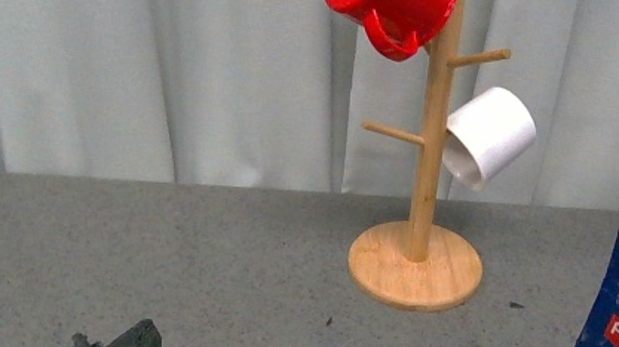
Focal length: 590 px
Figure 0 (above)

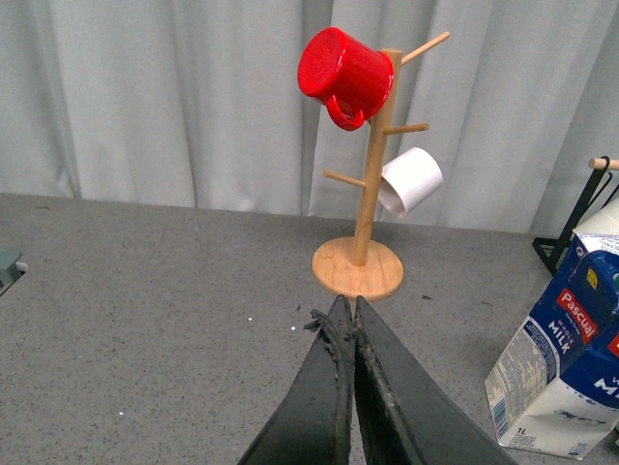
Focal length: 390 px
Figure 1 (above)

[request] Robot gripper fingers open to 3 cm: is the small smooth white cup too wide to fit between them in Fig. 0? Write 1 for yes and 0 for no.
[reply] 1
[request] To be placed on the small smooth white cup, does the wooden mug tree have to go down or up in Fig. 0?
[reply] up
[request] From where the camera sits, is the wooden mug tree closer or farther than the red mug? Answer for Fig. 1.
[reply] farther
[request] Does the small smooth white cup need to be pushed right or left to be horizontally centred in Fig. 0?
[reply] left
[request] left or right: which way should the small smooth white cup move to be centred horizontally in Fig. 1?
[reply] left
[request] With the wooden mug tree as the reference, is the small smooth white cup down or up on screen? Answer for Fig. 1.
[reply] up
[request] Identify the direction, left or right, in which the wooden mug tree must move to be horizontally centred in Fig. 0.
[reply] left
